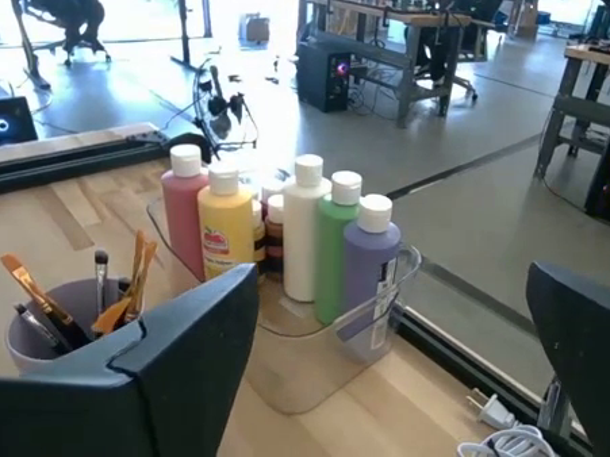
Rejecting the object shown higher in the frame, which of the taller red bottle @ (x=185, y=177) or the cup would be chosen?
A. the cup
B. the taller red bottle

A

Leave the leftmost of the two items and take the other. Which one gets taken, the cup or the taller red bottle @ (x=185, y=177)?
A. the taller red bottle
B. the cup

A

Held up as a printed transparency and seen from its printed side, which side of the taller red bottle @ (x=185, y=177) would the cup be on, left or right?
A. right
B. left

B

